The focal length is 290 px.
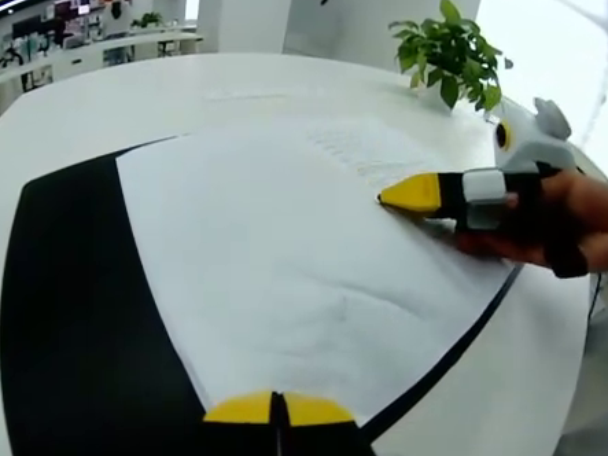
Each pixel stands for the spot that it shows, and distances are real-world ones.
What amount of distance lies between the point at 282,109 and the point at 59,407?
17.12 inches

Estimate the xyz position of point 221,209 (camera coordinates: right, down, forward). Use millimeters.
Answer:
(-59, -14, 203)

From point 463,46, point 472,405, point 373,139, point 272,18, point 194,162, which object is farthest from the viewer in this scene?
point 272,18

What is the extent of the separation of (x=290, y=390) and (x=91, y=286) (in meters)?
0.128

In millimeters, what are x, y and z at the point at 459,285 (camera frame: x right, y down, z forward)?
(113, 38, 184)

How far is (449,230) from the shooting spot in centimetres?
23.3

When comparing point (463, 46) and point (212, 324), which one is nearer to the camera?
point (212, 324)

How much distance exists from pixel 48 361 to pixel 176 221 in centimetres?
12.5

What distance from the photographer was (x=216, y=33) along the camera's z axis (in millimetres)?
2198

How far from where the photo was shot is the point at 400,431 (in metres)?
0.111

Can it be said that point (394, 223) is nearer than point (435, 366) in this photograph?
No

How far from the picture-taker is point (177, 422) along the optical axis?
0.095m

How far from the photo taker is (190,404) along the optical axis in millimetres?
103

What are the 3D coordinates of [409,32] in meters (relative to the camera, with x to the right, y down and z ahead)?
(0.355, -0.641, 0.737)

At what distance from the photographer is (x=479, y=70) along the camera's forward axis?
0.604 metres

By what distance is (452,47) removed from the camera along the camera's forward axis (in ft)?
2.185

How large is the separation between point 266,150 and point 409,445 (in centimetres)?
26.7

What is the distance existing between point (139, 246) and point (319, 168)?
0.172m

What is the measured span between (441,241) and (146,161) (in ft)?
0.891

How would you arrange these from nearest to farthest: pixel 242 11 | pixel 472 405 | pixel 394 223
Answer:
pixel 472 405
pixel 394 223
pixel 242 11

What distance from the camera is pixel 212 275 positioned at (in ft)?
0.516

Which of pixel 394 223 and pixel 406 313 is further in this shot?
pixel 394 223

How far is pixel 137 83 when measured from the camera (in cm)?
48.3
